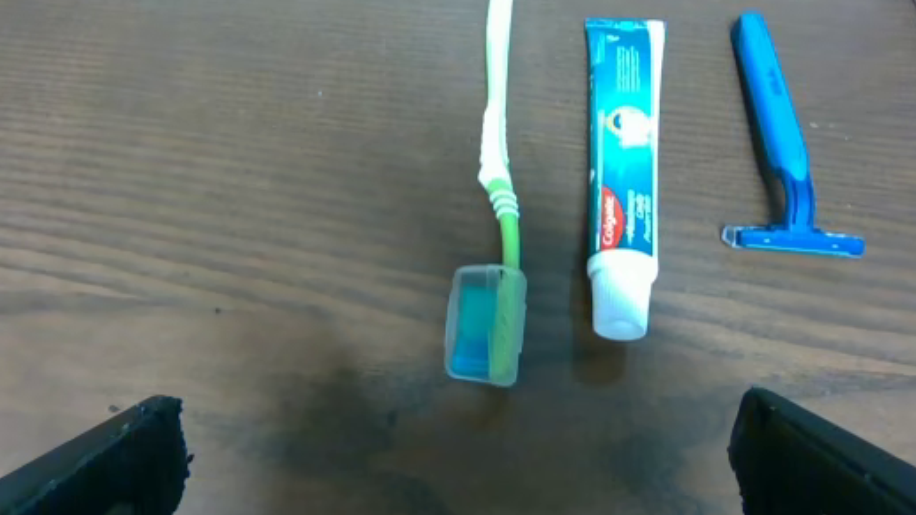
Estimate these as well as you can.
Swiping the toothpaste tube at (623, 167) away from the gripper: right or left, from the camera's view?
Right

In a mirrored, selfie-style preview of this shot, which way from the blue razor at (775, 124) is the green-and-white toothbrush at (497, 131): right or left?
Right

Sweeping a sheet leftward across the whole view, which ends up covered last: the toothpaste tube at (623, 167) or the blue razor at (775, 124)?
The toothpaste tube

